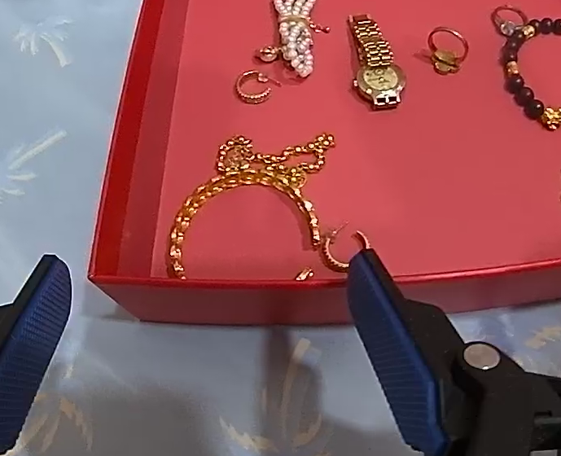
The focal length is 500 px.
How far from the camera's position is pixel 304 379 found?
0.550 feet

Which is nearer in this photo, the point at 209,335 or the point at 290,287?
the point at 290,287

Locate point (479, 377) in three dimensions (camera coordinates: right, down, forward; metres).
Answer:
(0.033, 0.026, 0.077)

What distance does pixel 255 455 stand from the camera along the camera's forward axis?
15.4 cm

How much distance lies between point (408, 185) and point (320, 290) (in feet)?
0.264

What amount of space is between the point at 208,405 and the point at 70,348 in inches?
2.24

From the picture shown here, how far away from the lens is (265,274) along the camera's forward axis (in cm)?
18.8

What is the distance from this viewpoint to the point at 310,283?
5.39 inches

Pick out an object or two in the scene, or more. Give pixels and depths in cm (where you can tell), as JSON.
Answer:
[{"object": "open gold ear cuff", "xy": [253, 86], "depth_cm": 22.7}, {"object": "heavy gold chain", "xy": [211, 190]}, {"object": "gold ring", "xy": [443, 50]}, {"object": "gold watch", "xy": [374, 63], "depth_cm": 21.7}, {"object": "small gold hoop earring", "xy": [340, 247]}, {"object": "folded pearl strand", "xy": [297, 32]}]

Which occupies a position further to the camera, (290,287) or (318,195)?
(318,195)

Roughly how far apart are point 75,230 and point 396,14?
0.190 m

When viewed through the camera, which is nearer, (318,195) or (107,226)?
(107,226)

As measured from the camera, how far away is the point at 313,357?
0.562 ft

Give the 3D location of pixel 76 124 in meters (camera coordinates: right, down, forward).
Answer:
(-0.101, -0.049, 0.230)

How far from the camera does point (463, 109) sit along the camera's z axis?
0.696 feet

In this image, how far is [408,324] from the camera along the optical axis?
0.091 m

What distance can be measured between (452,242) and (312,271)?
2.19 inches

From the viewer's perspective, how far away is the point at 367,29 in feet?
0.748
